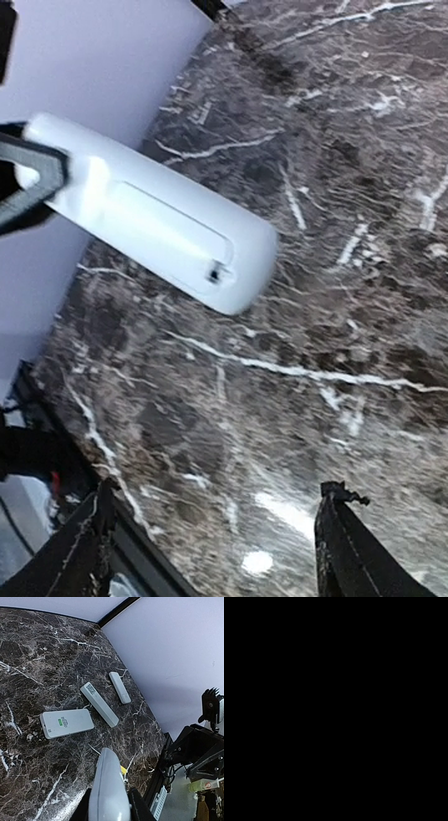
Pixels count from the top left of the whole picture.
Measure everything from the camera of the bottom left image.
Estimate depth: the flat white remote located at (66, 723).
[1] 10.5cm
[2] 33.5cm
[3] 5.9cm
[4] 18.8cm
2
I need to know if point (71, 695) is closer than 100cm to the camera.
[1] No
[2] Yes
2
Please report the distance between the lens and point (162, 773).
[1] 24.5cm
[2] 38.3cm
[3] 60.0cm
[4] 94.0cm
3
Need depth of point (19, 647) from the camera.
[1] 17.9cm
[2] 32.7cm
2
How much extra depth does point (134, 629) have over point (0, 663)?
[1] 50.0cm
[2] 72.9cm
1
What is the distance between point (19, 647) and the flat white remote located at (66, 723), measured point to point?
[1] 5.0cm
[2] 22.3cm
[3] 2.4cm
[4] 10.6cm
2
Checking: how far is point (73, 783) from my camera right now?
[1] 19.9cm
[2] 30.1cm
2
distance from camera to point (32, 671)?
[1] 33.6cm
[2] 21.5cm
1
